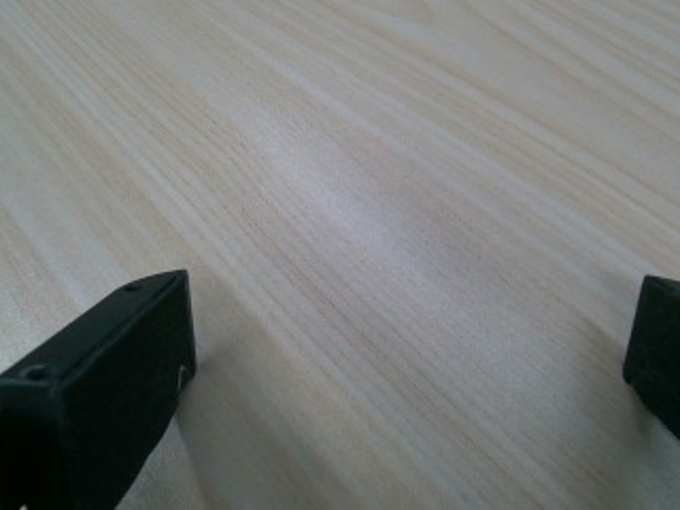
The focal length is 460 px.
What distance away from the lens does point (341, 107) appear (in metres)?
0.132

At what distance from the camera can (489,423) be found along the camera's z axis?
9.1cm

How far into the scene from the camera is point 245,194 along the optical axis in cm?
11.9

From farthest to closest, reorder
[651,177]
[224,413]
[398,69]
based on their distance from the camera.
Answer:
[398,69] > [651,177] > [224,413]

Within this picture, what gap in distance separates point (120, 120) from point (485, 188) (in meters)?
0.103

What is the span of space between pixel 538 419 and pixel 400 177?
0.065m

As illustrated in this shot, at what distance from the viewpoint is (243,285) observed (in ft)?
0.353

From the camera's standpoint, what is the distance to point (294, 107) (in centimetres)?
13.3

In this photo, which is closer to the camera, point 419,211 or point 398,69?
point 419,211

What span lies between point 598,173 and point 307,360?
0.089 meters

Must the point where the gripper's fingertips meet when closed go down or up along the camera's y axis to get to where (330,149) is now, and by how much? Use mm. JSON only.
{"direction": "up", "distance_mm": 35}

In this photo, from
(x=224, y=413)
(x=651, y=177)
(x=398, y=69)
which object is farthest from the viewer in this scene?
(x=398, y=69)

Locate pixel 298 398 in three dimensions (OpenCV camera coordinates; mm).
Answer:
(-8, 29, 95)

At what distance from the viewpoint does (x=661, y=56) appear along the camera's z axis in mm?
137

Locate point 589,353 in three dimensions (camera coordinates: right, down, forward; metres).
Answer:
(0.054, 0.021, 0.096)

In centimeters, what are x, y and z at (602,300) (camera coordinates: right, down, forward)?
(6.0, 1.0, 10.2)

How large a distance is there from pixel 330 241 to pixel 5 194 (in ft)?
0.282

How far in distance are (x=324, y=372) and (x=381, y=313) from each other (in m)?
0.018

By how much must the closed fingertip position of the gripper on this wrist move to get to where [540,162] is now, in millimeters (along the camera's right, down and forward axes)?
(39, -31, 8)

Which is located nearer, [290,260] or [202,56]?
[290,260]

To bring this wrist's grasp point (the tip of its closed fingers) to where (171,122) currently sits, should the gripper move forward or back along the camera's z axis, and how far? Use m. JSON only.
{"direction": "forward", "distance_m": 0.020}

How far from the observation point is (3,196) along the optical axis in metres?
0.123

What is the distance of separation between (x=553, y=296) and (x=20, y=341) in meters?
0.119

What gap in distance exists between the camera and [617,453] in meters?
0.087

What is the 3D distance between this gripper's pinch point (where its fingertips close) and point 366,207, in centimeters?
2.0

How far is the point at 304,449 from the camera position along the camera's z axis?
0.298ft

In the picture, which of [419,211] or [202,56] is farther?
[202,56]
